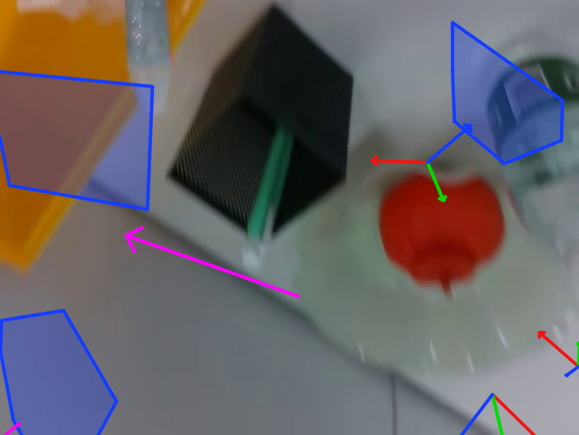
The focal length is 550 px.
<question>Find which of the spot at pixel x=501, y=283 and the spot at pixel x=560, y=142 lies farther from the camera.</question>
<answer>The spot at pixel x=501, y=283</answer>
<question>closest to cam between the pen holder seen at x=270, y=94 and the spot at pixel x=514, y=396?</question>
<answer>The pen holder seen at x=270, y=94</answer>
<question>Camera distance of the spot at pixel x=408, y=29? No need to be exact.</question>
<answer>About 35 centimeters</answer>
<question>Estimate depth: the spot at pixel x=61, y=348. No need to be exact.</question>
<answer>About 37 centimeters</answer>
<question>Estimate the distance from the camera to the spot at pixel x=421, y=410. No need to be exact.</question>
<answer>About 58 centimeters</answer>
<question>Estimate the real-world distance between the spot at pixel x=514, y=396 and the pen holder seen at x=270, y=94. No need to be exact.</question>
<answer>About 46 centimeters</answer>
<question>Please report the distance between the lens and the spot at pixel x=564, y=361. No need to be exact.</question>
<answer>About 53 centimeters</answer>
